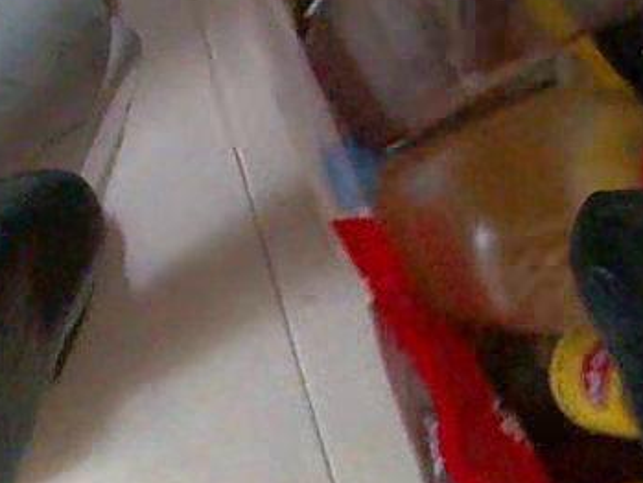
Between pixel [15, 209] and pixel [319, 395], which is nearer the lens? Reply in plain English.
=> Between pixel [15, 209] and pixel [319, 395], the nearer to the camera turns out to be pixel [15, 209].
What's the depth to pixel [170, 402]? Reply in plain English.
=> In camera coordinates, pixel [170, 402] has a depth of 53.0 centimetres.
Distance of pixel [170, 402] relative to pixel [319, 395]? Reply in plain English.
=> Taking depth into account, pixel [319, 395] and pixel [170, 402] are 10.6 centimetres apart.
What's the depth to pixel [356, 445]? Reply in plain English.
=> From the lens, pixel [356, 445] is about 54.3 centimetres away.
